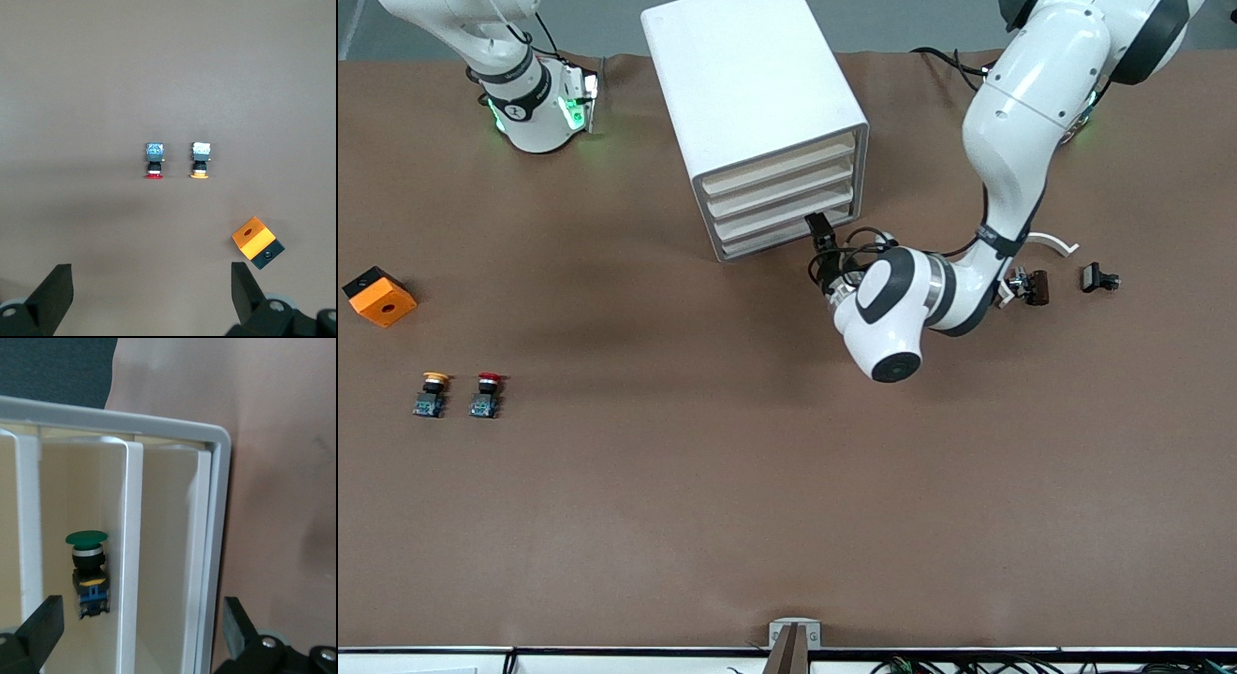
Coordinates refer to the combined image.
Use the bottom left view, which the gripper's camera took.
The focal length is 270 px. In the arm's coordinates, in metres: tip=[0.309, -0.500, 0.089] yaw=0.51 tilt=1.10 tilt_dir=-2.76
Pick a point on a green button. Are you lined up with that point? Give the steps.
Green button: pixel (88, 572)
Going straight down, the gripper lands at: (256, 590)
Offset right in the picture ≈ -0.111 m
Offset up in the picture ≈ 0.005 m
Picture right, in the arm's axes = (cos(yaw), sin(yaw)) = (cos(0.51), sin(0.51)) = (0.873, 0.488)
Picture up, in the arm's axes = (-sin(yaw), cos(yaw)) = (-0.488, 0.873)
Move = offset right · picture right + offset up · picture up = -0.111 · (0.873, 0.488) + 0.005 · (-0.488, 0.873) = (-0.099, -0.050) m
Target = tip + move = (0.309, -0.500) + (-0.099, -0.050) = (0.210, -0.550) m
Length of the move = √((-0.099)² + (-0.050)²) = 0.111 m
Lined up (within 0.02 m)? 0.111 ≥ 0.02, so no
